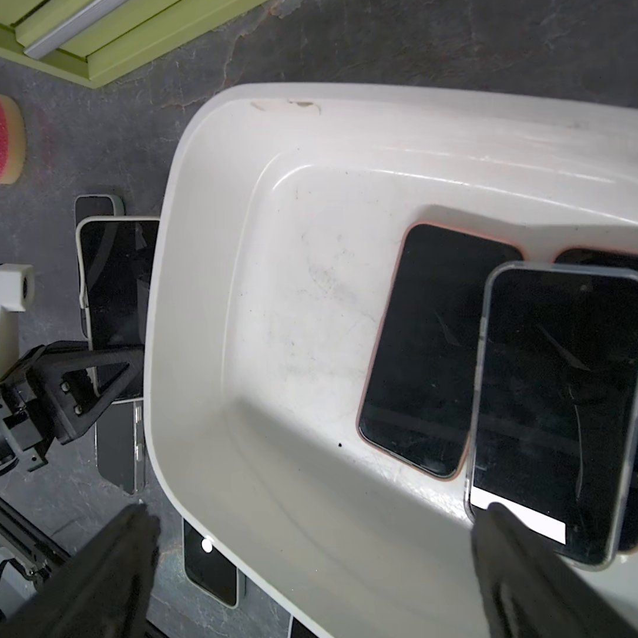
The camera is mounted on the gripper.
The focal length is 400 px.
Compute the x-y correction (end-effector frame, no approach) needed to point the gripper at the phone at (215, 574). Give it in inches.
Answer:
Left 3.9 inches and down 11.9 inches
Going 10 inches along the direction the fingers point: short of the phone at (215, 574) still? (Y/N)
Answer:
N
